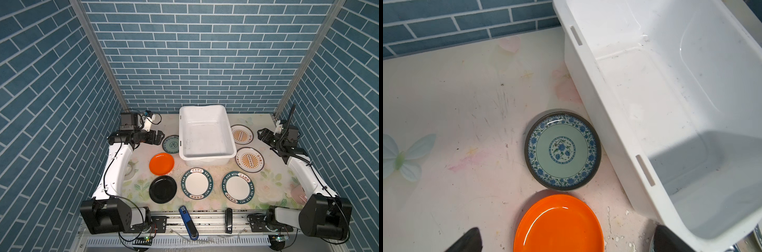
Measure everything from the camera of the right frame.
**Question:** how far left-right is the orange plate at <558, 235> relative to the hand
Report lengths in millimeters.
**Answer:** 12 millimeters left

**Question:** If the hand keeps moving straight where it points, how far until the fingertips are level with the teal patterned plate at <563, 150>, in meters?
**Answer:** 0.247 meters

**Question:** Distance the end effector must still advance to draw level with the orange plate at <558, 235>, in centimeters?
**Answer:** 14.2 centimeters

